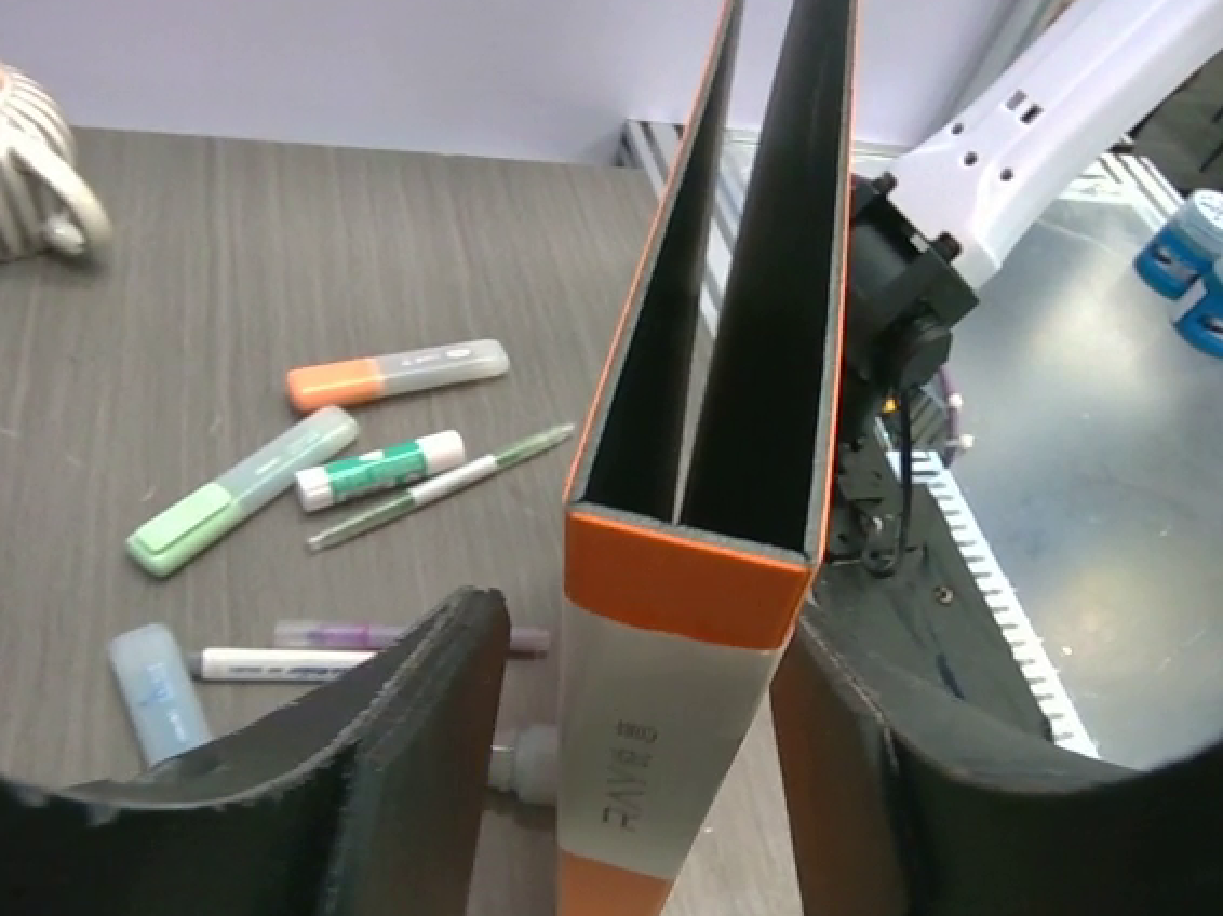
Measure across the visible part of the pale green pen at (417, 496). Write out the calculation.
Actual size ≈ 15.4 cm
Endpoints: (308, 546), (574, 426)
Apparent size = √((574 − 308)² + (546 − 426)²) = 292 px
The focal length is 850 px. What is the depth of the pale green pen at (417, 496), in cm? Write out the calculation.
Depth = focal length × actual size ÷ apparent size = 850 × 15.4 ÷ 292 = 44.8 cm
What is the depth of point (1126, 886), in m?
0.05
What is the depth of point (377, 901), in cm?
8.1
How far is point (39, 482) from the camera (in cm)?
38.0
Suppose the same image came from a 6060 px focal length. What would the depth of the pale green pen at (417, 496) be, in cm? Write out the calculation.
Depth = focal length × actual size ÷ apparent size = 6060 × 15.4 ÷ 292 = 319.6 cm
